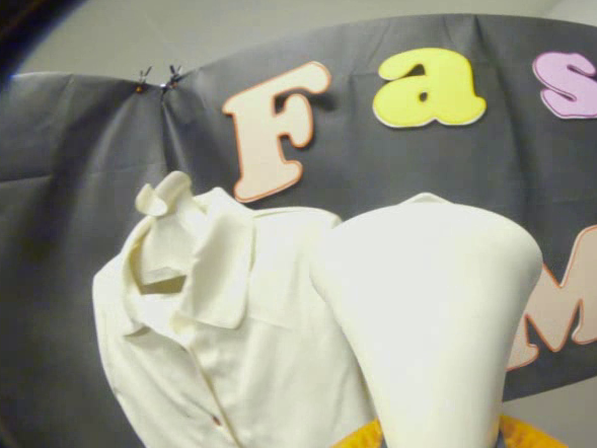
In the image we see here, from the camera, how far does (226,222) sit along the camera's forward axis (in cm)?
34.1

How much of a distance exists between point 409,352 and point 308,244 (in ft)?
0.753

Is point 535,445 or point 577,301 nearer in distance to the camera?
point 535,445

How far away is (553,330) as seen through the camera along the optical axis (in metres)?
0.496

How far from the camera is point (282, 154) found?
74.0 centimetres

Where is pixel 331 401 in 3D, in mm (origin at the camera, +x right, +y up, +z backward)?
(16, -189, -269)

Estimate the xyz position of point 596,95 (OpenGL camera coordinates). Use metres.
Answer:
(0.631, 0.405, -0.479)

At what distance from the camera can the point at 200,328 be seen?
32.0 cm

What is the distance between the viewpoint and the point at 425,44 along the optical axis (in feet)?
2.114

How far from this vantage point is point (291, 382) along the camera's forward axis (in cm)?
28.5

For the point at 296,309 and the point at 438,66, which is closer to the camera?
the point at 296,309

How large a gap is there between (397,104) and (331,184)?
0.805ft

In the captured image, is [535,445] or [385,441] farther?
[385,441]

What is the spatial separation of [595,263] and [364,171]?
557mm

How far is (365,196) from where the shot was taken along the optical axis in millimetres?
665

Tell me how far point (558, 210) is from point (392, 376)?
0.657 meters

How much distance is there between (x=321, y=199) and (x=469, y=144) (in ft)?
1.104

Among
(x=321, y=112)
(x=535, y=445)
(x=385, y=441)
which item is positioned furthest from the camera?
(x=321, y=112)

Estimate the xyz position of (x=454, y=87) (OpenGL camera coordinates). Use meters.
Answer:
(0.302, 0.362, -0.612)

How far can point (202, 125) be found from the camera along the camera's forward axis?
2.730ft

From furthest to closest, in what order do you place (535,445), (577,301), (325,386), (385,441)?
(577,301) → (325,386) → (385,441) → (535,445)

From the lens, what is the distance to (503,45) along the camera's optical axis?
0.573m

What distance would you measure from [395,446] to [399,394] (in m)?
0.024
